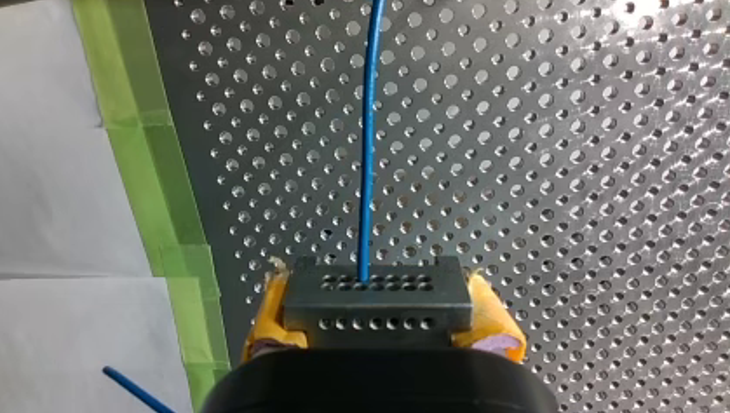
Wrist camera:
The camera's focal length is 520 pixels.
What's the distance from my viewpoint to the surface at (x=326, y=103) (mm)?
360 mm
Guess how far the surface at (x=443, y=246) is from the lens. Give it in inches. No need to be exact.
15 in
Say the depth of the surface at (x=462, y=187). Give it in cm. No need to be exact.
37 cm
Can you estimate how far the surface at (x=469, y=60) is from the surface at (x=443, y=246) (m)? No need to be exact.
0.13 m
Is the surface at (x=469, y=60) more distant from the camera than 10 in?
yes
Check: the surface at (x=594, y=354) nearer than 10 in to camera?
no
